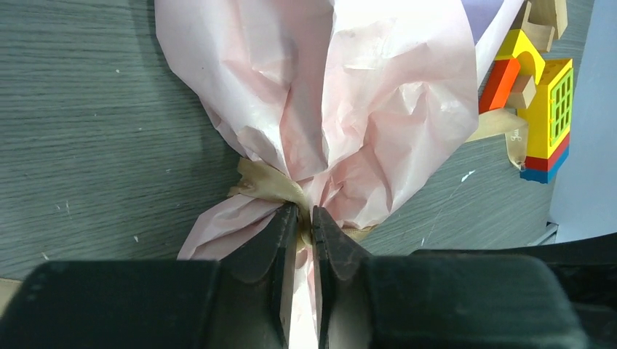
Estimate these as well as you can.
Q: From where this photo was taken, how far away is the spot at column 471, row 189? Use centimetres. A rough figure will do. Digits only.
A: 34
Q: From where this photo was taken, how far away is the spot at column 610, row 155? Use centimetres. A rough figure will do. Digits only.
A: 48
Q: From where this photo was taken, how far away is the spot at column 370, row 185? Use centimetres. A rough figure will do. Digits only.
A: 16
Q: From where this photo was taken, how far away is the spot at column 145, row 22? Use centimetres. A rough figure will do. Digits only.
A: 14
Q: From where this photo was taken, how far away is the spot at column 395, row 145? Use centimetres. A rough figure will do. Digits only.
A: 16
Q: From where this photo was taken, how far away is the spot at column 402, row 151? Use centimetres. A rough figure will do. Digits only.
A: 16
